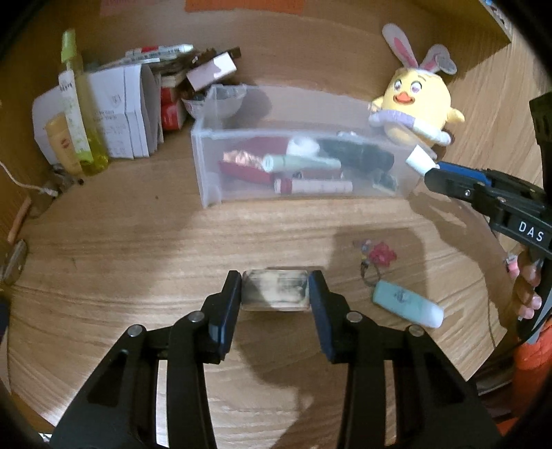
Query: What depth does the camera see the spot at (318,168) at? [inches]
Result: approx. 7.4 in
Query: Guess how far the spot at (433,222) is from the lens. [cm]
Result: approx. 22.2 cm
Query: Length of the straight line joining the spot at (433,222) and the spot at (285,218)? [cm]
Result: approx. 20.0 cm
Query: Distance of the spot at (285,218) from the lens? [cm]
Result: approx. 19.9 cm
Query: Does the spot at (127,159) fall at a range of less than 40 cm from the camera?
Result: yes
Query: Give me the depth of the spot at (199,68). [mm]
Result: approx. 239 mm
